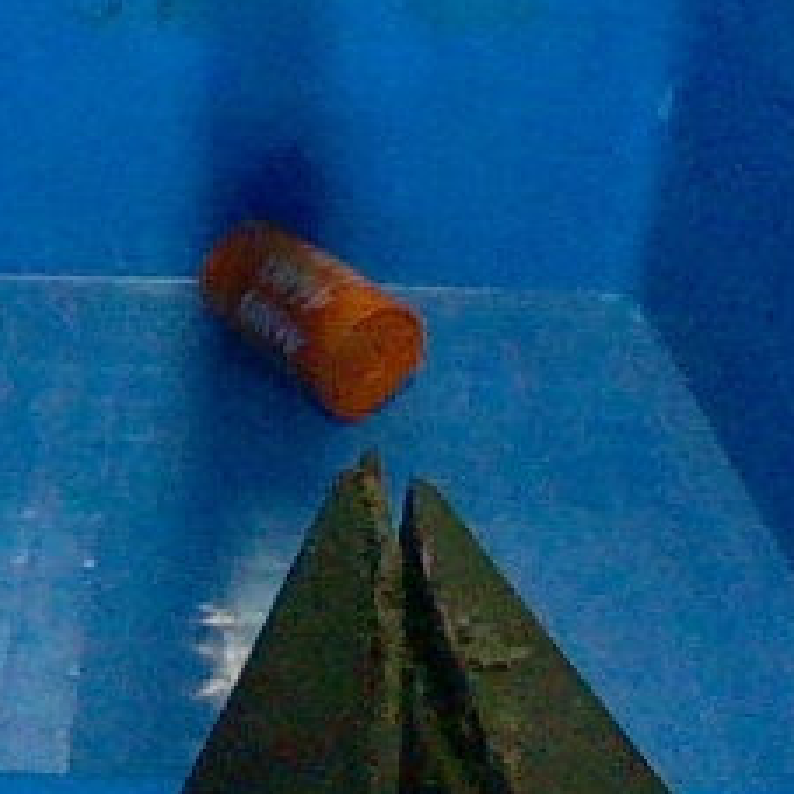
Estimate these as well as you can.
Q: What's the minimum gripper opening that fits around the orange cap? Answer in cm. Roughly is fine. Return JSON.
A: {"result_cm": 4}
